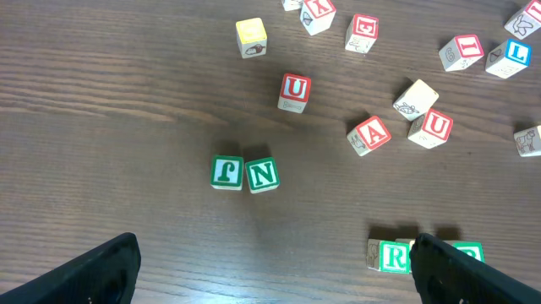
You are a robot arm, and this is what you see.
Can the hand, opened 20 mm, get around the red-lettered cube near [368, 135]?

No

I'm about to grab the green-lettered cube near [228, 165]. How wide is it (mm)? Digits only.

30

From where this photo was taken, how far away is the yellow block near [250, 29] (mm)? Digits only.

311

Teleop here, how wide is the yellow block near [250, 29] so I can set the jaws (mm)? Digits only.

30

